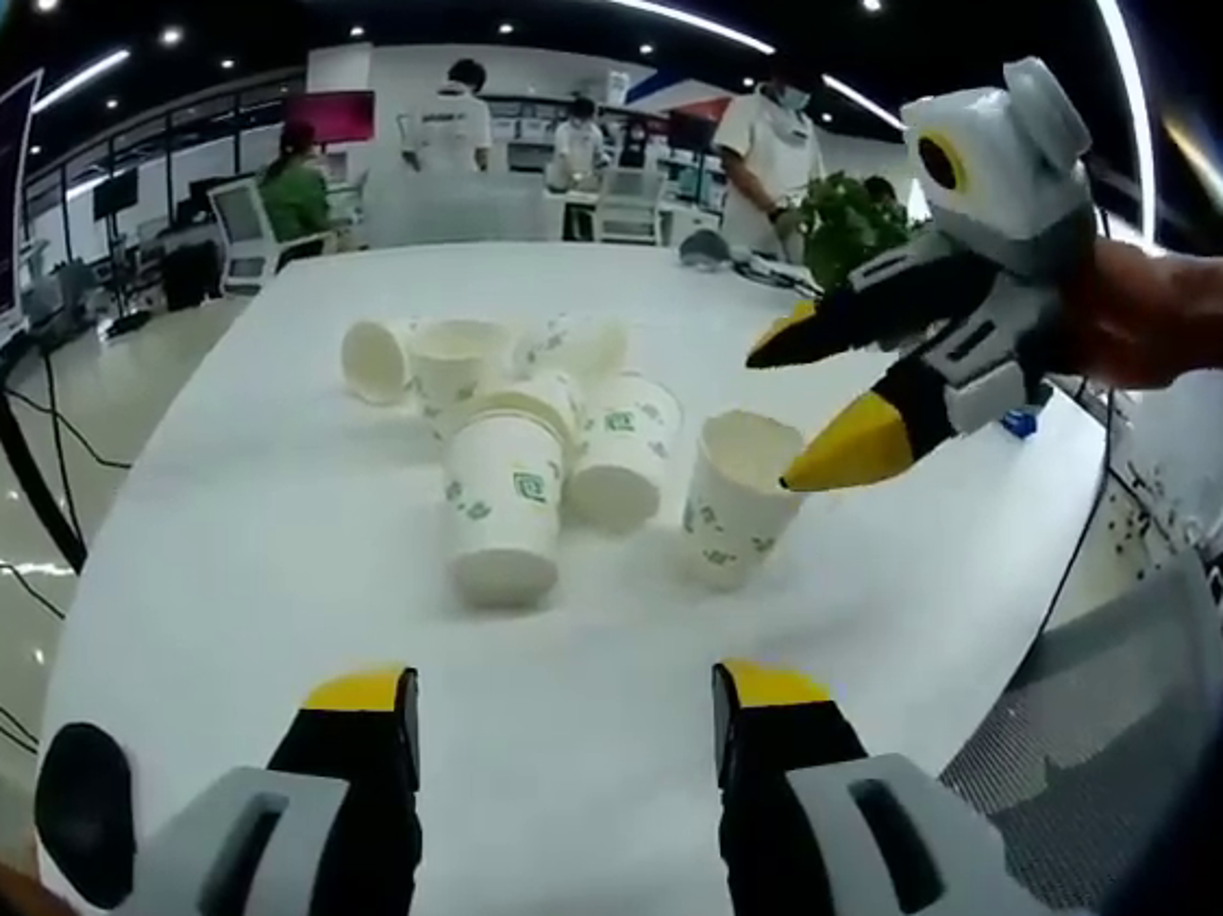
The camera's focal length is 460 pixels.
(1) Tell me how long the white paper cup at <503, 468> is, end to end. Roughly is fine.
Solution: approximately 10 cm
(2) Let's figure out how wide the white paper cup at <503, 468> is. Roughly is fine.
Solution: approximately 5 cm
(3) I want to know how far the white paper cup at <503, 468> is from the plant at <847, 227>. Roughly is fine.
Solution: approximately 77 cm
